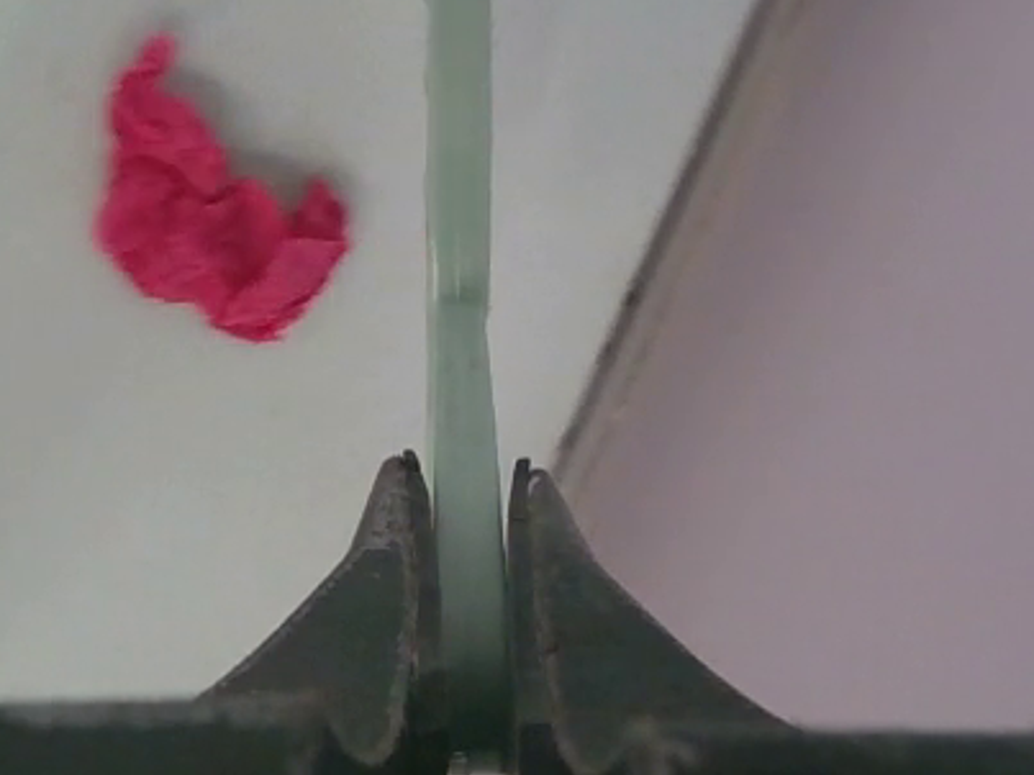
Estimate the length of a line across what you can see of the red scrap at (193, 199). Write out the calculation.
Real size ~ 7.2 cm
Endpoints: (111, 121), (306, 306)
Size in pixels = sqrt((306 - 111)**2 + (306 - 121)**2) = 269 px
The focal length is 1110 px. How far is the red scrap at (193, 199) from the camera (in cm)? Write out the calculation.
Depth = focal length * real size / size in pixels = 1110 * 7.2 / 269 = 29.7 cm
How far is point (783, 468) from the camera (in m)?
0.362
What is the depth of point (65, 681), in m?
0.350
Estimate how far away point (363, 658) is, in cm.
8.1
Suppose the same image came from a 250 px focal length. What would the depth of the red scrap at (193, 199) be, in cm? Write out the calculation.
Depth = focal length * real size / size in pixels = 250 * 7.2 / 269 = 6.7 cm
